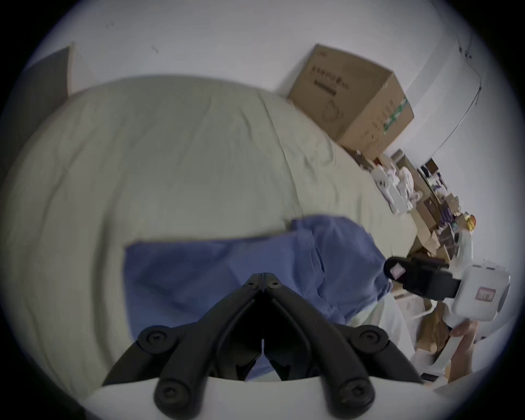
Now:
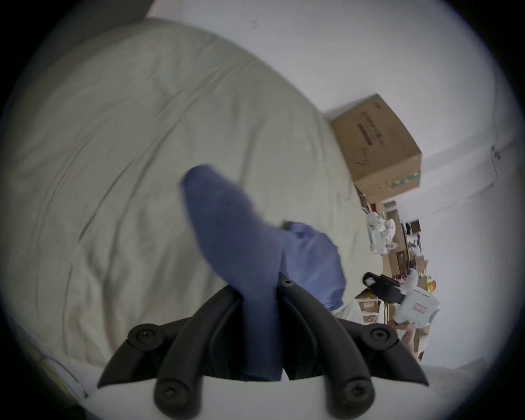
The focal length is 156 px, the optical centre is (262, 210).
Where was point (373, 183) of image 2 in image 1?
[361, 133]
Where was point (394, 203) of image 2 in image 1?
[400, 151]
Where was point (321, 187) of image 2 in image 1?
[274, 159]
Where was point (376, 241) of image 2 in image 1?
[394, 198]
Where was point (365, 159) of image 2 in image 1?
[338, 111]
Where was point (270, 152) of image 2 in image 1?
[166, 151]
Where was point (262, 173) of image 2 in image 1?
[148, 180]
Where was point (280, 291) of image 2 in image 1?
on the gripper
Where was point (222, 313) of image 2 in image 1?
on the gripper
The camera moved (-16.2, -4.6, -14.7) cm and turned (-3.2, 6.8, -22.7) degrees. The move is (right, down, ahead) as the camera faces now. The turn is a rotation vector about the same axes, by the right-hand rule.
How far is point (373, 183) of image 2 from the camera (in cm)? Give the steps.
In image 1: (361, 133)
Lens distortion: too large to triangulate
Estimated depth ≈ 83.7 cm
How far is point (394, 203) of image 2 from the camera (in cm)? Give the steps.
In image 1: (400, 151)
Lens distortion: too large to triangulate
Estimated depth ≈ 211.4 cm
